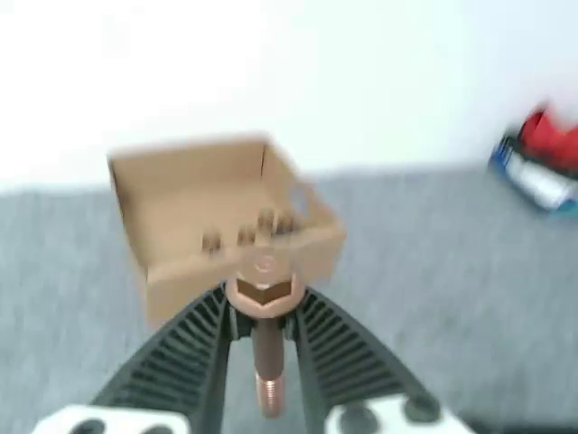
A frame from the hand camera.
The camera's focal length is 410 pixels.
estimated depth of the point at 180,98	47.0 centimetres
shallower of the point at 106,361 and the point at 370,203	The point at 106,361
the point at 137,134 z distance from camera	48.0 centimetres
depth reading for the point at 354,53	50.4 centimetres
depth at the point at 255,165	53.1 centimetres
distance the point at 106,361 to the point at 180,98	29.0 centimetres
distance from the point at 137,134 to the point at 354,53	27.9 centimetres
depth of the point at 426,223	54.2 centimetres
